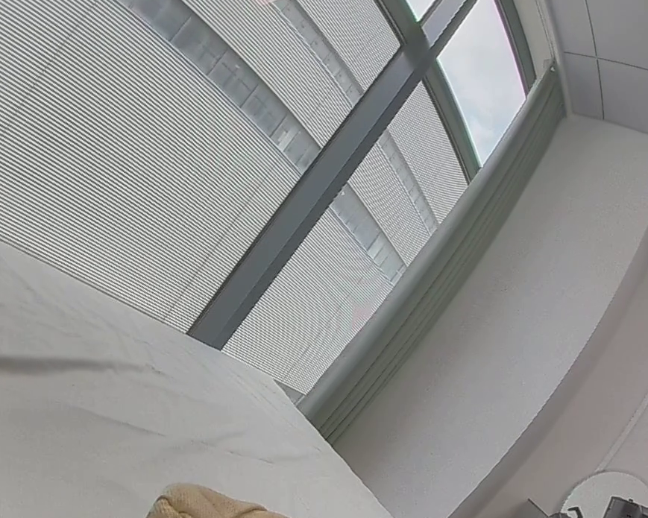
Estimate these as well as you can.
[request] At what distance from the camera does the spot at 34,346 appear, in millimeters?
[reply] 500 millimeters
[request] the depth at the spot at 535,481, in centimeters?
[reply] 215.8 centimeters
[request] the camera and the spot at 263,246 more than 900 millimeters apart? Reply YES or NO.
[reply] YES
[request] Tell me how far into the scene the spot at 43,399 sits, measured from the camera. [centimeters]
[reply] 40.4 centimeters
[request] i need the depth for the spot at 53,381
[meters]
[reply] 0.457 meters
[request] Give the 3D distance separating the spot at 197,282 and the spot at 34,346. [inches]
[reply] 38.2 inches
